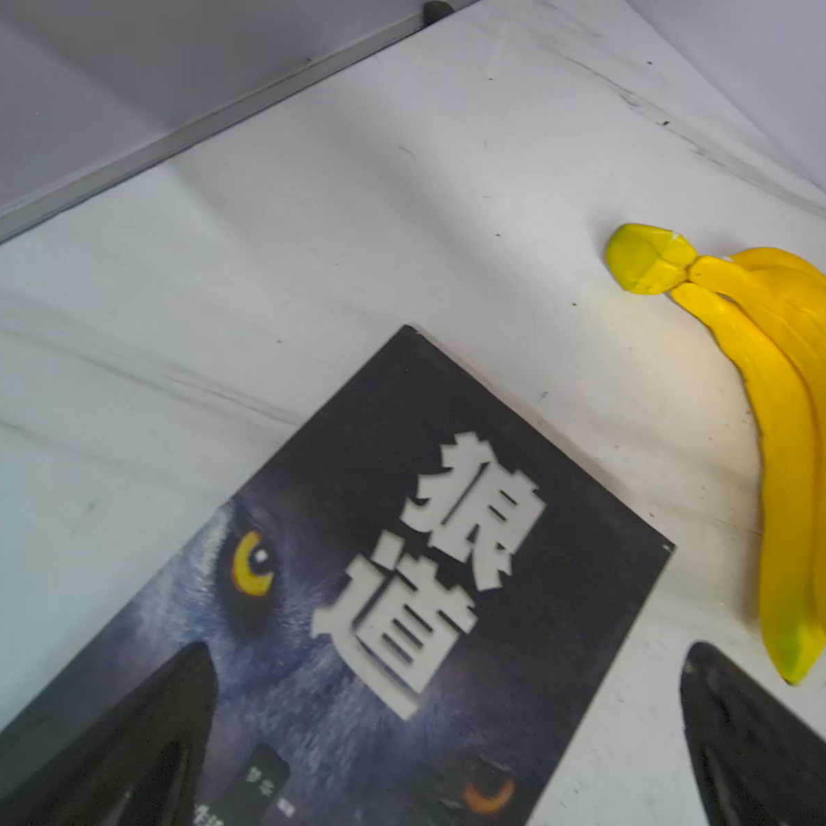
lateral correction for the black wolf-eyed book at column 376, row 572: Left.
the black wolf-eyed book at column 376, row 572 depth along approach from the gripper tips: 3in.
